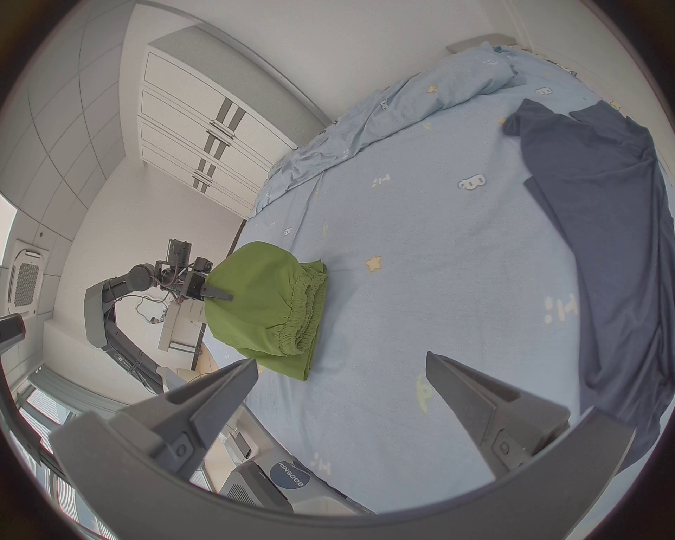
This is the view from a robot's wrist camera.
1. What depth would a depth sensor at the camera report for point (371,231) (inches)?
Approximately 15.2 inches
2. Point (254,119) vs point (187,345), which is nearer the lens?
Point (254,119)
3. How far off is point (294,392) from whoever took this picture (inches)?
Approximately 13.5 inches
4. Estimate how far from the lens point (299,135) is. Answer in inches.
Approximately 47.3 inches
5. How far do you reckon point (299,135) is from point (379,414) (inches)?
Approximately 64.3 inches
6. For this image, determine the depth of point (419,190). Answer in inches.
Approximately 13.4 inches
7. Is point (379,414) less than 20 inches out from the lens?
Yep
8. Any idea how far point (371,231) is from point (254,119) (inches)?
Approximately 52.4 inches
